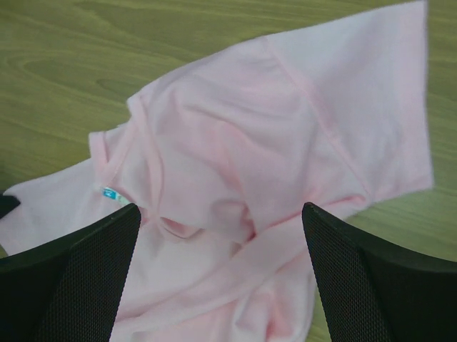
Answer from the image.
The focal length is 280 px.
Laterally, the pink cloth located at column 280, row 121 lies away from the gripper tips by 4.5 cm to the right.
For the fingertips to be even with the pink cloth, the arm must advance 8.6 cm.
